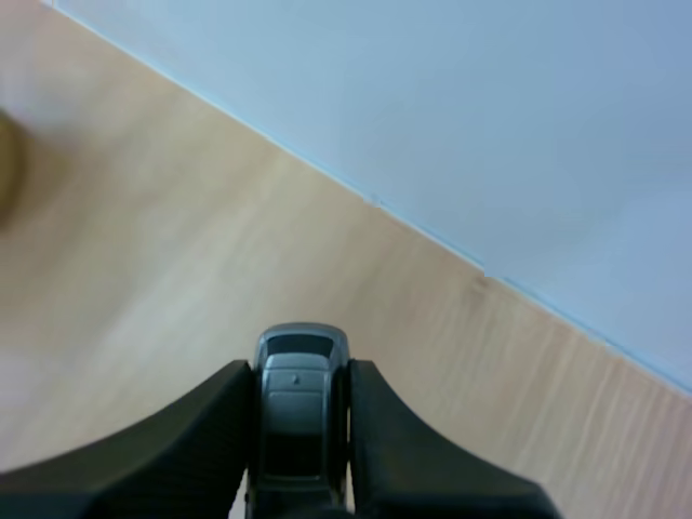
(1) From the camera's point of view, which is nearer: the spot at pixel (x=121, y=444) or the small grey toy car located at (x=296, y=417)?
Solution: the spot at pixel (x=121, y=444)
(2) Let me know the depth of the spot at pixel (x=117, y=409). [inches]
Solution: about 7 inches
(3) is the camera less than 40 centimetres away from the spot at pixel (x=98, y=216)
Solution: yes
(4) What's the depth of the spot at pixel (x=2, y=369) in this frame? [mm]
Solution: about 196 millimetres
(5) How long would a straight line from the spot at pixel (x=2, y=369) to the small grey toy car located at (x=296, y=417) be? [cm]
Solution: about 18 centimetres
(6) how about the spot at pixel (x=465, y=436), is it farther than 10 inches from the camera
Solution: no
